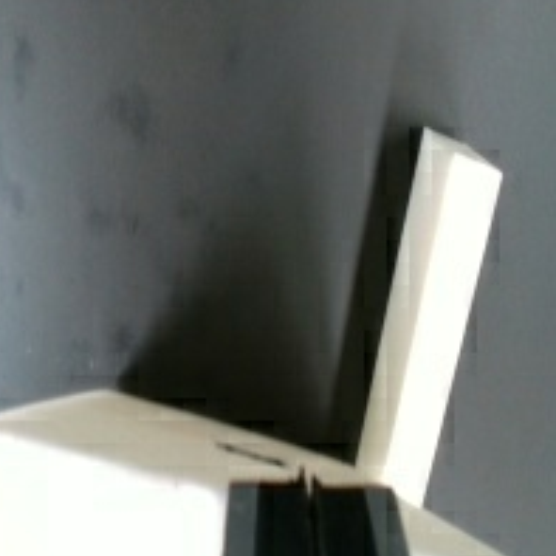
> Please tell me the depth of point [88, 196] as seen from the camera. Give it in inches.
7.4in
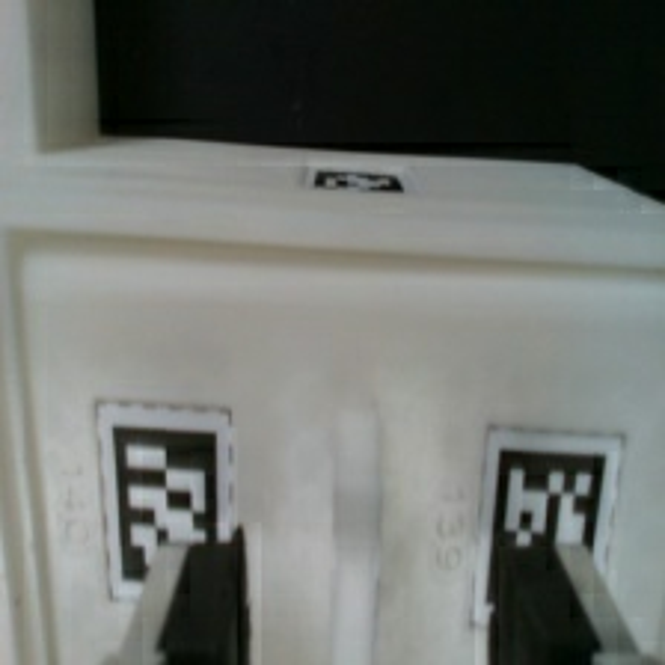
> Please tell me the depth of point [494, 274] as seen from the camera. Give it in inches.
3.3in
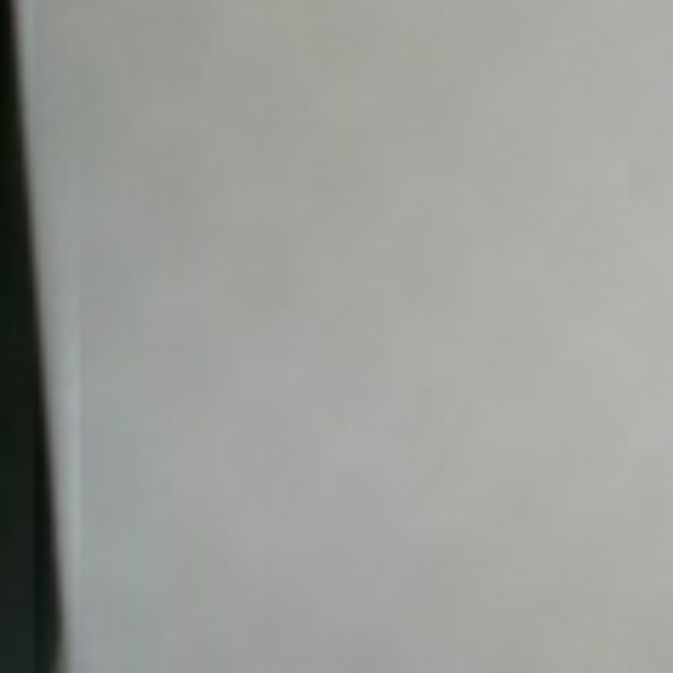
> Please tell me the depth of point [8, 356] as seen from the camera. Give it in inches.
9.0in
